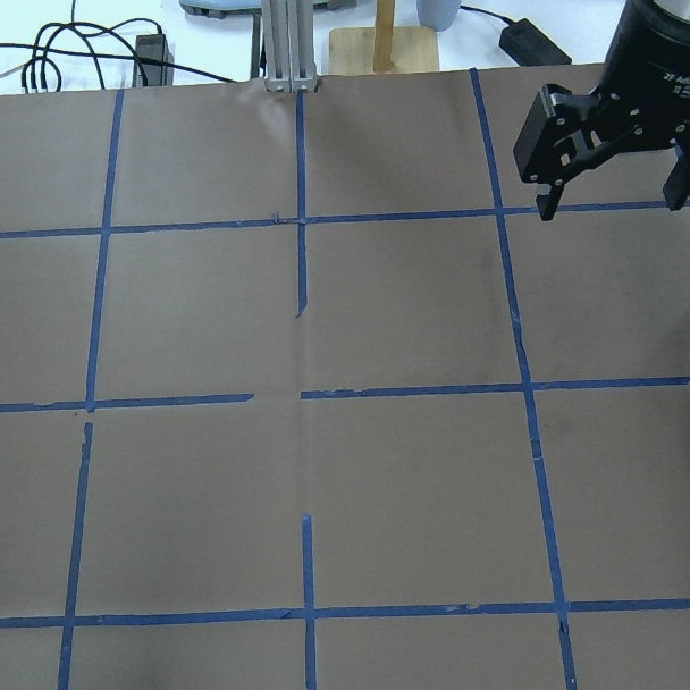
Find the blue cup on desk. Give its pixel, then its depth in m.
(436, 15), 1.179 m
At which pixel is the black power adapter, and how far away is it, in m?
(522, 41), 1.162 m
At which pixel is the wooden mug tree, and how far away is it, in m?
(383, 47), 1.144 m
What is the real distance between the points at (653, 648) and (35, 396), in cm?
69.4
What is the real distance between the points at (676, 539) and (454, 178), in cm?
49.8
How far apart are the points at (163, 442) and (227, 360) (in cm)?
12.0
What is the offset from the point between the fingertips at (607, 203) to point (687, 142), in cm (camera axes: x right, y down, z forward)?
1.9, -1.9, -7.6
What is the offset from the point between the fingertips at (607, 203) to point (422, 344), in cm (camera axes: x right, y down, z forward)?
-7.6, 7.5, 33.3
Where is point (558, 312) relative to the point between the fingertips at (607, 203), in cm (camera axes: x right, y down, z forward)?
8.1, 3.8, 33.8
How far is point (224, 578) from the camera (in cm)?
80.4
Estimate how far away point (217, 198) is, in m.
1.00
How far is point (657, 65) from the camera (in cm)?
42.8
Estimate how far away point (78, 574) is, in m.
0.81
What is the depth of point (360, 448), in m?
0.86
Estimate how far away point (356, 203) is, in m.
0.99
